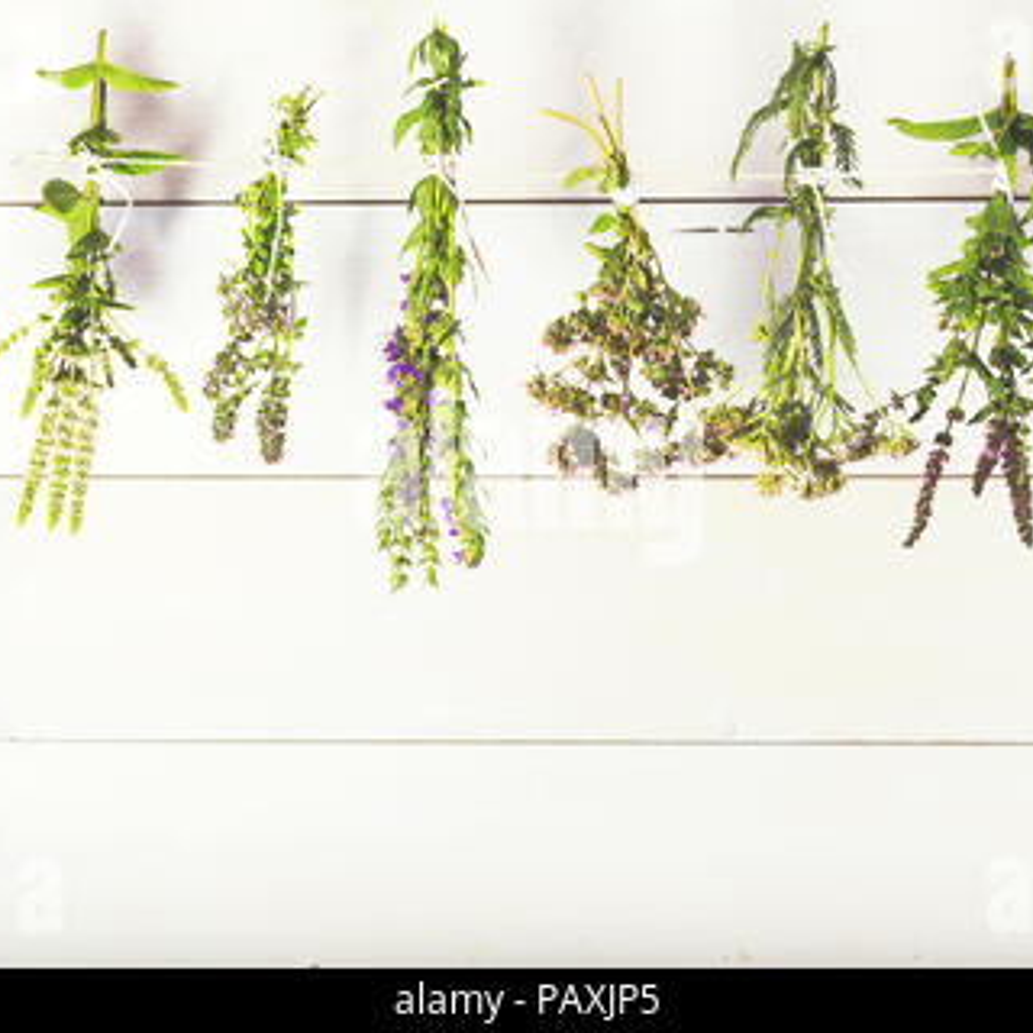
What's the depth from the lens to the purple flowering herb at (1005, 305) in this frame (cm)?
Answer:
It's 81.2 cm away.
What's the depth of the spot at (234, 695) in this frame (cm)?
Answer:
It's 92.6 cm away.
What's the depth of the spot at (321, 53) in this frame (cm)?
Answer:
It's 91.7 cm away.
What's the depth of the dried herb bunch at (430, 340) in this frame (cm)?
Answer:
It's 81.5 cm away.
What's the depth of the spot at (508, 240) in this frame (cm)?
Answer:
It's 91.8 cm away.
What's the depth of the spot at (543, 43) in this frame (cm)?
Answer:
It's 91.4 cm away.
